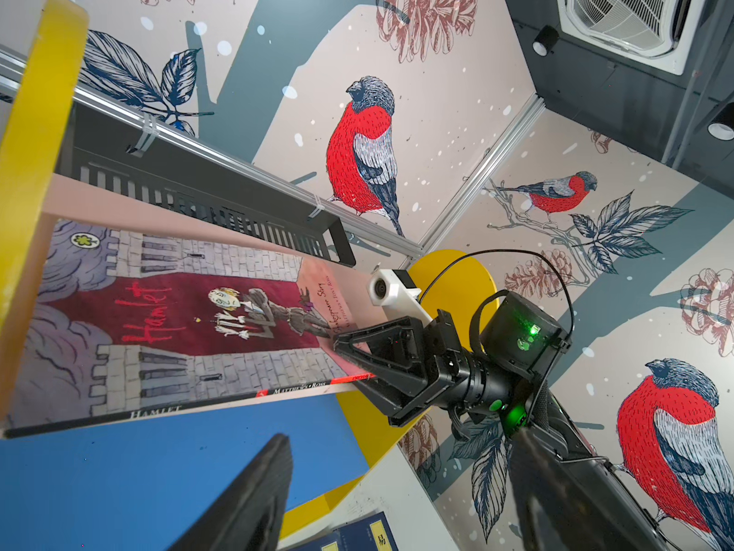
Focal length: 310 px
[request] If this photo were mirrored side-to-side, on which side of centre would the blue board at (109,486) be: right or left? Format: JSON
[reply] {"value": "right"}
[request] On a round trip from its current spot to the book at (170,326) and back, does the gripper's outbound leg head left in the camera view? Format: JSON
[reply] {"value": "yes"}
[request] In normalised coordinates running from -1 at the right edge to +1 at the left edge, is the blue board at (109,486)'s horizontal coordinate negative or positive? Format: JSON
[reply] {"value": "positive"}
